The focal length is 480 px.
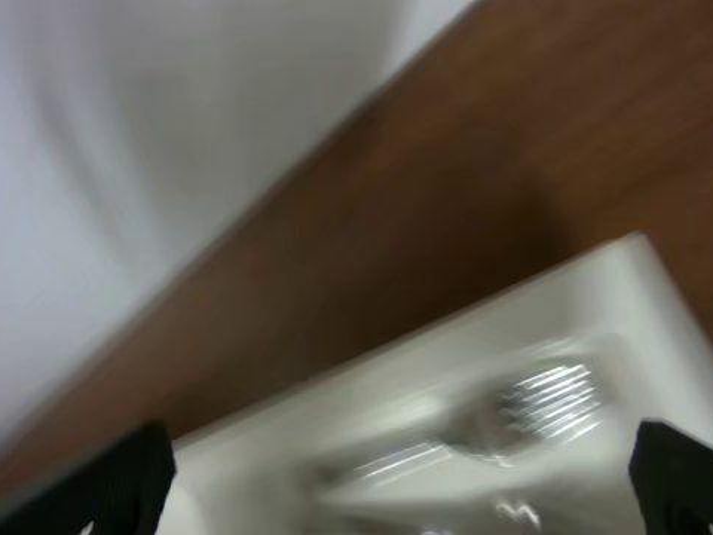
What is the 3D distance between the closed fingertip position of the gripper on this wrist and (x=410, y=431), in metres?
0.14

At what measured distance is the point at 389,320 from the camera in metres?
0.24

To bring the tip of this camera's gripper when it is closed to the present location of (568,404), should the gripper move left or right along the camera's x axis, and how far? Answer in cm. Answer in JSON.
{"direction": "right", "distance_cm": 7.6}

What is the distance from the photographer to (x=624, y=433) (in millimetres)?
171

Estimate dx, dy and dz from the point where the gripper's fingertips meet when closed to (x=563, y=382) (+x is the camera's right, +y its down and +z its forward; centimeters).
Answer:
(7.4, 1.1, 8.9)

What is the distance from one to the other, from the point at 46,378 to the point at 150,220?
24.1 centimetres

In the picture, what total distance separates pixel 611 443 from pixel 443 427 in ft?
0.24

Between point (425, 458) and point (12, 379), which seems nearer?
point (425, 458)

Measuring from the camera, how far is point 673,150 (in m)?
0.16

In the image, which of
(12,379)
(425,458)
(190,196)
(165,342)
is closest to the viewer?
(425,458)

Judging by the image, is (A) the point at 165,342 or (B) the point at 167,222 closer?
(B) the point at 167,222

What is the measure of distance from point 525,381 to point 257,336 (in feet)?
0.56

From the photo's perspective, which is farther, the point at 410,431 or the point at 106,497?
the point at 410,431

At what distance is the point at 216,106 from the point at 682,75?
0.18 metres

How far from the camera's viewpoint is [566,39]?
178mm

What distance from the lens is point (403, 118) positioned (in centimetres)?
22.9

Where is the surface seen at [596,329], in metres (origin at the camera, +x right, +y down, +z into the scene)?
(0.068, 0.018, 0.132)

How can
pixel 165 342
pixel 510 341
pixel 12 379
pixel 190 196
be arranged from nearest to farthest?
pixel 510 341 → pixel 190 196 → pixel 165 342 → pixel 12 379

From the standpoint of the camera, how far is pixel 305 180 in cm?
27.2

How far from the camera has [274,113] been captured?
23.4cm

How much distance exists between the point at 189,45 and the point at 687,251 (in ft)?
0.64

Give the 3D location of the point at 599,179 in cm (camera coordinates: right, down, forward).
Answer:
(9.1, -3.3, 17.4)

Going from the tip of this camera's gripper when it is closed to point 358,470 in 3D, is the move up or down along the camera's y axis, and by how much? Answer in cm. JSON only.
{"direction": "down", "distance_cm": 7.1}

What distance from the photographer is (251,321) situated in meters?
0.31

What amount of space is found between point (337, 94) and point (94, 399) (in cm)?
37.8

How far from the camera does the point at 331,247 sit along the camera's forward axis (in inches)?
10.32

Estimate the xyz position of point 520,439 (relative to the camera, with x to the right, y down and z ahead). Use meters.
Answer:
(0.069, 0.072, 0.196)
